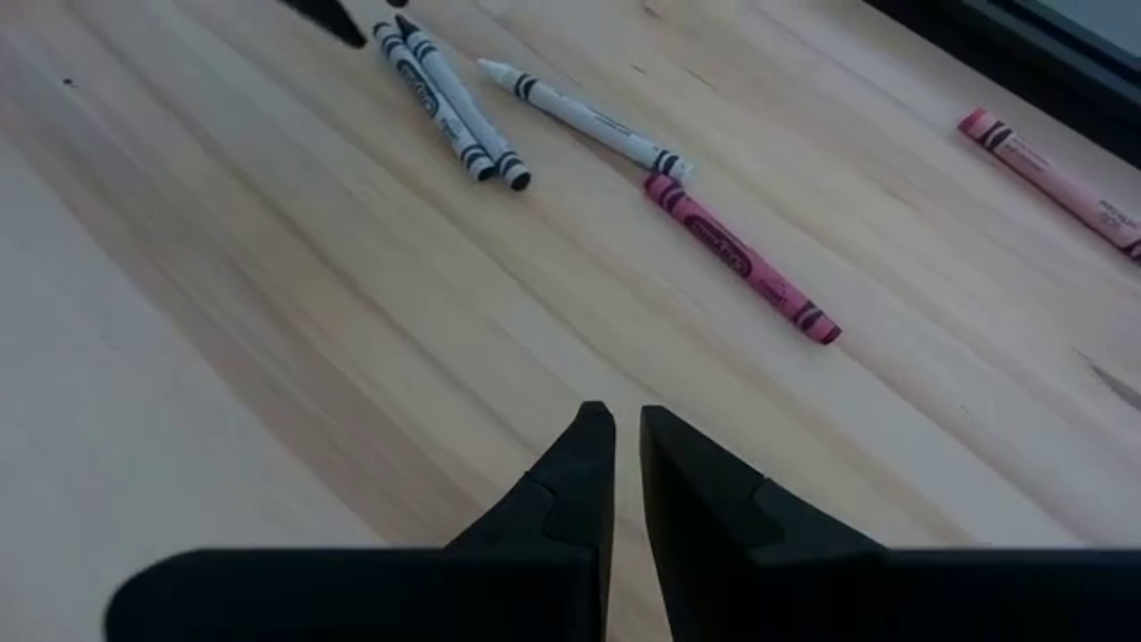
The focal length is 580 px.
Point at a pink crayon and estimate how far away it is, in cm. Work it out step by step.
Location: (667, 195)
Opposite edges: (649, 177), (834, 340)
Span in pixels = √((834 − 649)² + (340 − 177)²) = 247 px
Physical span ≈ 8.2 cm
Distance from the camera = focal length × physical span / span in pixels = 580 × 8.2 / 247 = 19.3 cm
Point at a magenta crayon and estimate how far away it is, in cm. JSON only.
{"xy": [995, 131], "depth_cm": 21.0}
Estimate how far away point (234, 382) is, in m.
0.18
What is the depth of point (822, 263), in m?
0.20
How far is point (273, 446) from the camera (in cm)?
17.8
